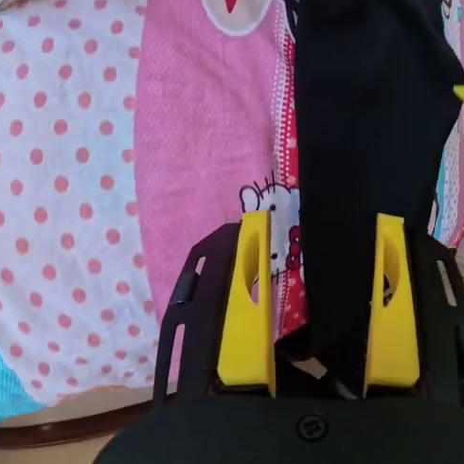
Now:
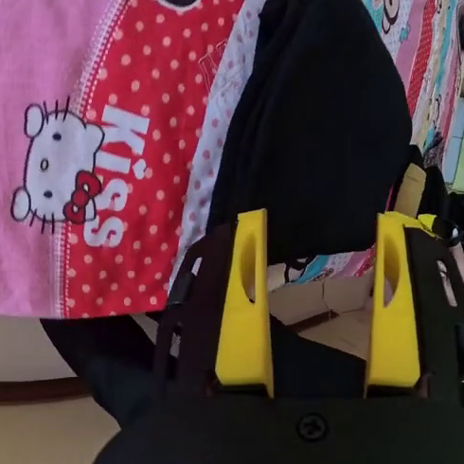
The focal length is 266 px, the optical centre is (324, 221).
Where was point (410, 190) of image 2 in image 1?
out of view
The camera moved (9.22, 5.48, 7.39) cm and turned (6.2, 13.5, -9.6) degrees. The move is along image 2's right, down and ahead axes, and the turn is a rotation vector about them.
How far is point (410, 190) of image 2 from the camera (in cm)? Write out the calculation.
In image 1: out of view, so can't triangulate
Depth ~ 73.3 cm
